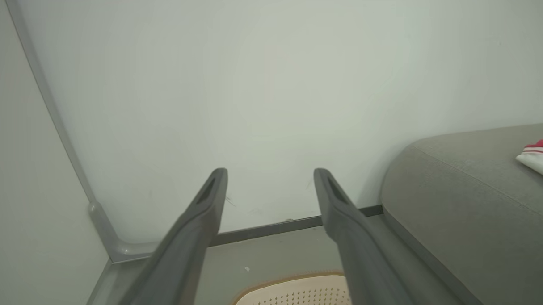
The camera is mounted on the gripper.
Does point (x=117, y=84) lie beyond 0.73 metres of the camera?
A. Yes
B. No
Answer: B
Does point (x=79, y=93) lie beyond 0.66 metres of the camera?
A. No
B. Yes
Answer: A
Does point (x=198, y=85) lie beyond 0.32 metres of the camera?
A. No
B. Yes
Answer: B
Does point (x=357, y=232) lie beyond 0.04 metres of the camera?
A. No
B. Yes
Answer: B
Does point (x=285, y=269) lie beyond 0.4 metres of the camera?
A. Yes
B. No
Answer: A
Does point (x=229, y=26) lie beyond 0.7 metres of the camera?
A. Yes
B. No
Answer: B
